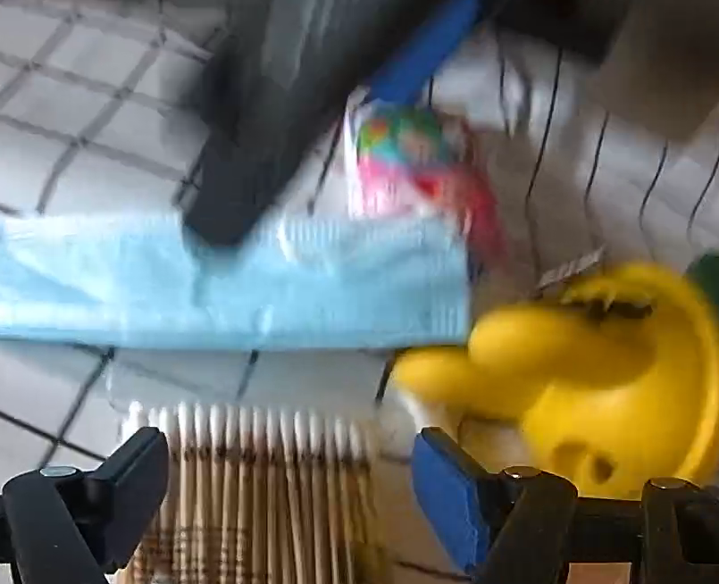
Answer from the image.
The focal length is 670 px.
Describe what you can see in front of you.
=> A light blue face mask lies across a white cloth with dark grid lines, with a pack of cotton swabs and a shiny yellow object nearby. A colourful printed packet sits at the back, and a blurry dark robotic arm reaches in from above. My own gripper's jaws show at the bottom of the view.
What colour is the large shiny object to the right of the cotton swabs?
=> Yellow
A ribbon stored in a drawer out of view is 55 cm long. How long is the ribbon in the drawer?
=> 55 cm
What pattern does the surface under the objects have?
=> White with dark grid lines
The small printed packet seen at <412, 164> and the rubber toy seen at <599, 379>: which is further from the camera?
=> Farther: the small printed packet
